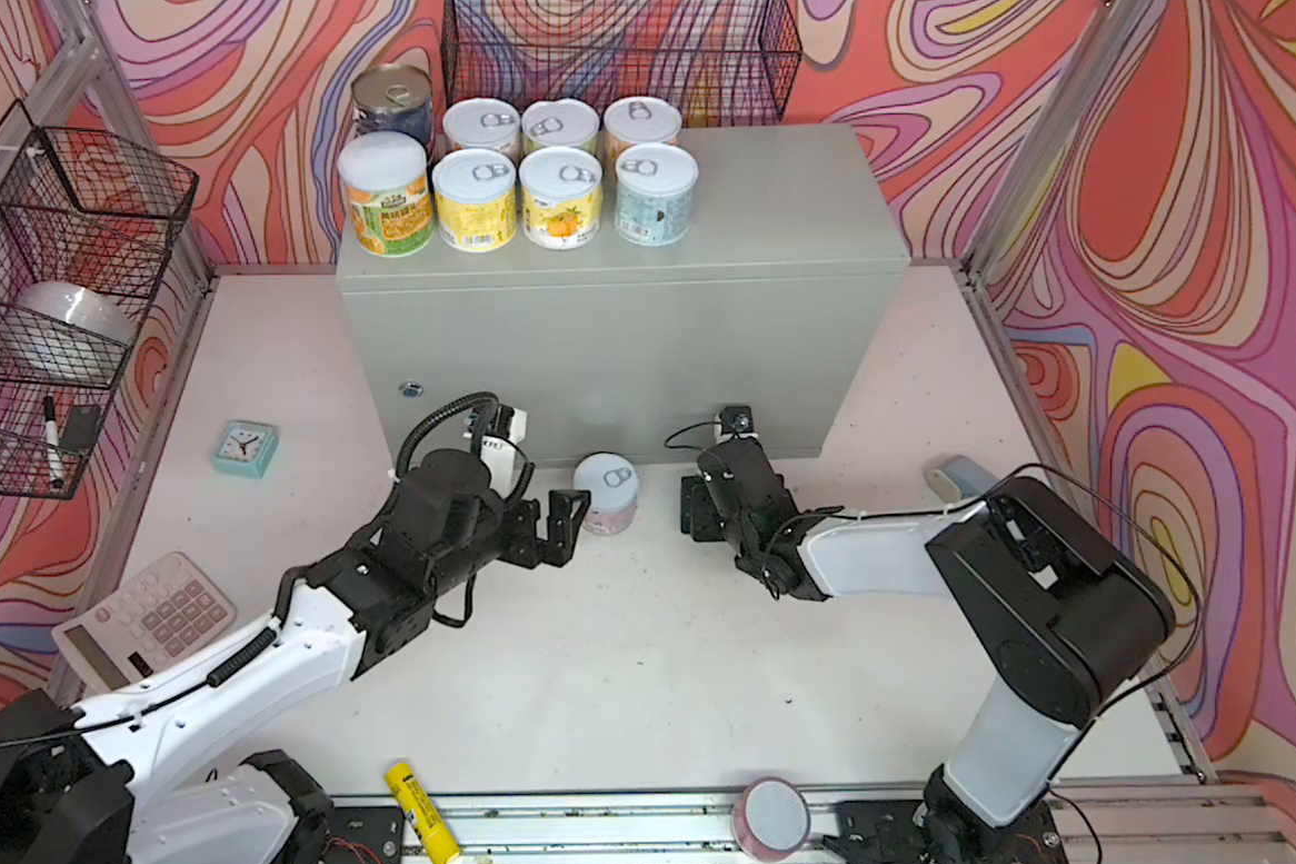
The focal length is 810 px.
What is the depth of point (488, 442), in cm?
72.0
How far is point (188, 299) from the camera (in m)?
1.252
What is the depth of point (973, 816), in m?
0.642
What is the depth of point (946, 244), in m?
1.276
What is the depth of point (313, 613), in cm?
56.2
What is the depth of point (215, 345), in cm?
117.8
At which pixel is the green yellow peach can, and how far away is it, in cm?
(391, 228), 72.8 cm
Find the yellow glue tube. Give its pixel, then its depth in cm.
(415, 800), 75.8 cm
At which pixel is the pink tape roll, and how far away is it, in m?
(771, 820), 0.726 m
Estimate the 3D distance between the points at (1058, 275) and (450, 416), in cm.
91.9
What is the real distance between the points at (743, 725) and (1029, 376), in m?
0.693
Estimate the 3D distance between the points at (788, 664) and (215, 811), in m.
0.563
